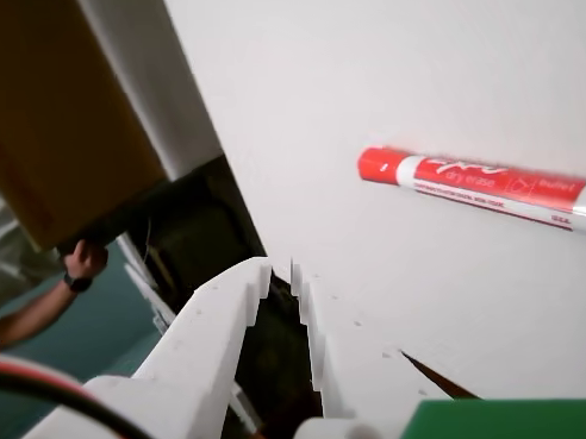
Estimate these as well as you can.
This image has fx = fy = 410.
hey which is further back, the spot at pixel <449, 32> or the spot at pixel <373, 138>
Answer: spot at pixel <373, 138>
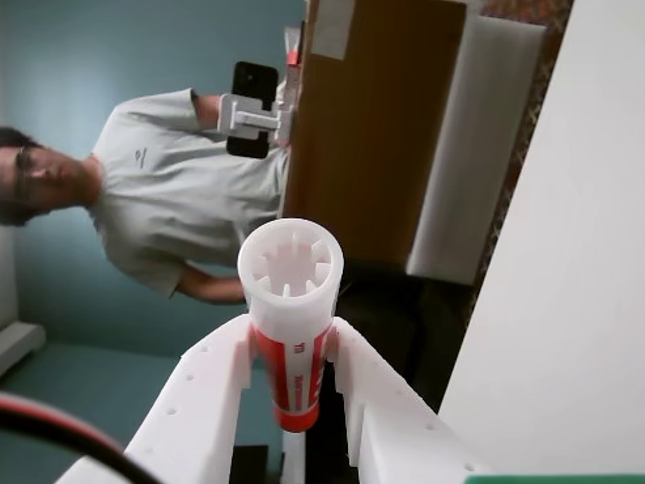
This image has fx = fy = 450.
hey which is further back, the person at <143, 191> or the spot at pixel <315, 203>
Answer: person at <143, 191>
